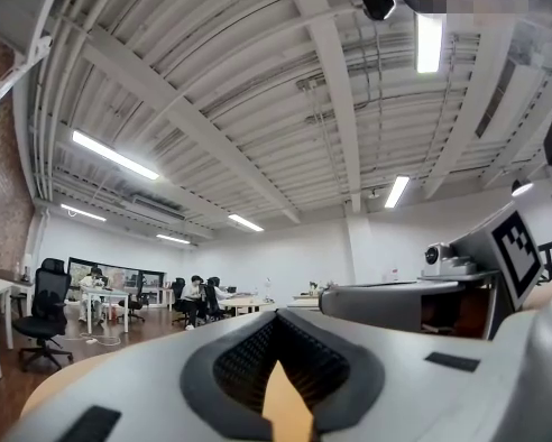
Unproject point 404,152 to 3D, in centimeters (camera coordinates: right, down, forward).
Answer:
(211.2, -114.4, 231.3)

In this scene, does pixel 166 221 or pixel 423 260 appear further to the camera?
pixel 166 221

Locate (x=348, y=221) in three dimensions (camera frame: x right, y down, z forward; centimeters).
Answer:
(174.5, 0.7, 391.7)

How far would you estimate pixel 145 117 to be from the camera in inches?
60.66

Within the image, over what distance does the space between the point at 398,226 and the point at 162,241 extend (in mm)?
6332

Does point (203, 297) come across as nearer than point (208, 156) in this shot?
No

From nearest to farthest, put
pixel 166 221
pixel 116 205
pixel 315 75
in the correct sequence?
pixel 315 75 < pixel 116 205 < pixel 166 221

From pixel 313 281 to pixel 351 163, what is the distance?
2826 mm

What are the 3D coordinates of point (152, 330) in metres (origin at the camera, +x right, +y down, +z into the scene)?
(-2.327, 2.065, 2.364)

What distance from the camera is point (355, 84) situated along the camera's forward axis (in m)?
1.413

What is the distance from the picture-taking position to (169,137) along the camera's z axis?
1.925m

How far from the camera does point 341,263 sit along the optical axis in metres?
3.836

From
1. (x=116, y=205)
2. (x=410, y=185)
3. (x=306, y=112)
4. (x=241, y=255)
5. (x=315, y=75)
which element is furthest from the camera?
(x=241, y=255)

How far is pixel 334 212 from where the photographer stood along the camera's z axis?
422.4cm

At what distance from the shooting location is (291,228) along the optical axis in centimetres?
447.9

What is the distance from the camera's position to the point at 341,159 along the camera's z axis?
2606 mm

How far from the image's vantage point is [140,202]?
2.884 metres

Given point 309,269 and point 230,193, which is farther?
point 309,269

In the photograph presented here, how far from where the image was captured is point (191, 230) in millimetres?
4555

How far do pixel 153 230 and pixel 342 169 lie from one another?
5.010 meters

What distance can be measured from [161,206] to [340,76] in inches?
153.88

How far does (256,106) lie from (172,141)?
127.7cm

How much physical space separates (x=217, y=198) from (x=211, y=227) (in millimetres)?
1636
